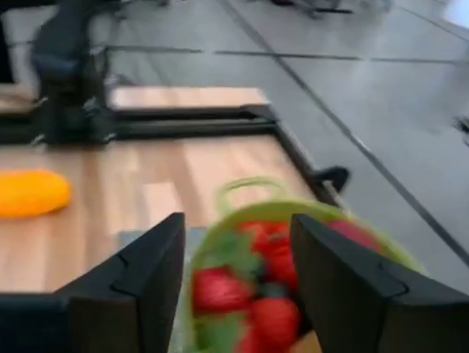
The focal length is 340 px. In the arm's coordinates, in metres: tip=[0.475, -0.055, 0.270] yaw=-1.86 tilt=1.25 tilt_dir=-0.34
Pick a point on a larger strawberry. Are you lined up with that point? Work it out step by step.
Larger strawberry: pixel (221, 292)
Going straight down, the gripper lands at: (206, 334)
Error right in the picture: about 0.007 m
Error up in the picture: about 0.019 m
Picture right, in the arm's axes = (cos(yaw), sin(yaw)) = (cos(-1.86), sin(-1.86)) = (-0.285, -0.958)
Picture up, in the arm's axes = (-sin(yaw), cos(yaw)) = (0.958, -0.285)
Move = error right * picture right + error up * picture up = 0.007 * (-0.285, -0.958) + 0.019 * (0.958, -0.285) = (0.016, -0.012) m
Target = tip + move = (0.475, -0.055) + (0.016, -0.012) = (0.491, -0.067) m
Distance to move = sqrt(0.016^2 + (-0.012)^2) = 0.02000 m
Lined up (within 0.02 m)? 0.02000 >= 0.02, so no
